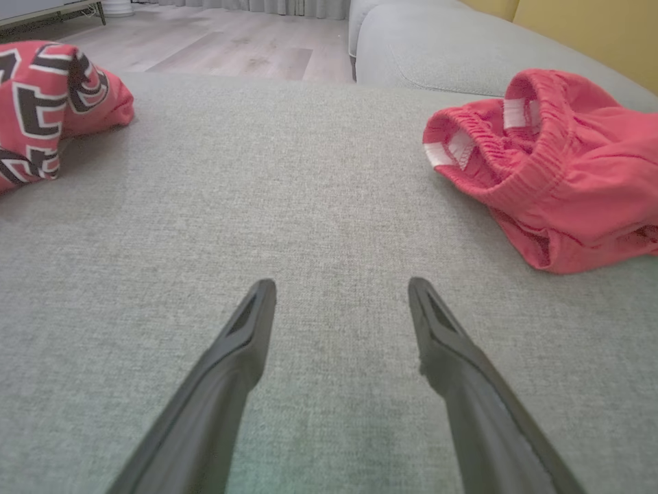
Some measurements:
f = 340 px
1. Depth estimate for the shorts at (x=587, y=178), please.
0.139 m
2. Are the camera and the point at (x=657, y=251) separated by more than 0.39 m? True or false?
False
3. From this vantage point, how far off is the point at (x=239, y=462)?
0.102 m
